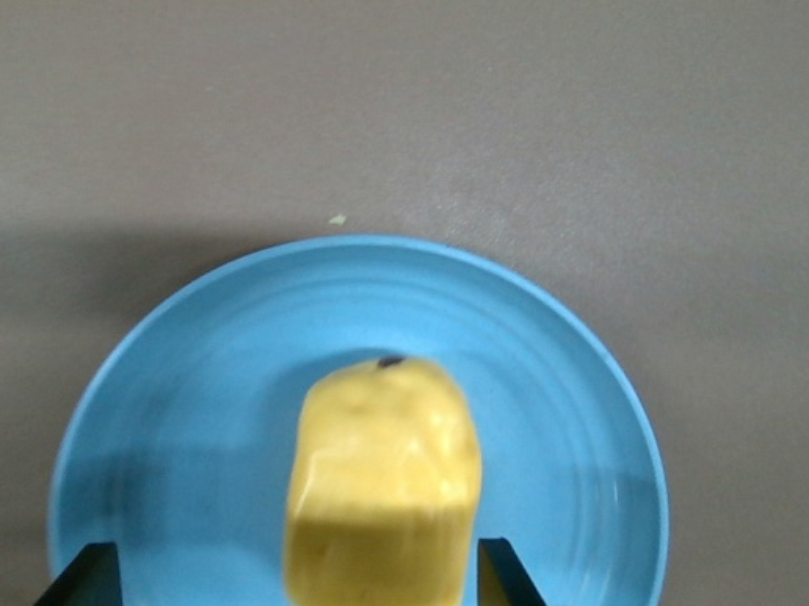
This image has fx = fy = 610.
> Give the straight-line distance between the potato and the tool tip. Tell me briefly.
About 2.6 cm straight-line.
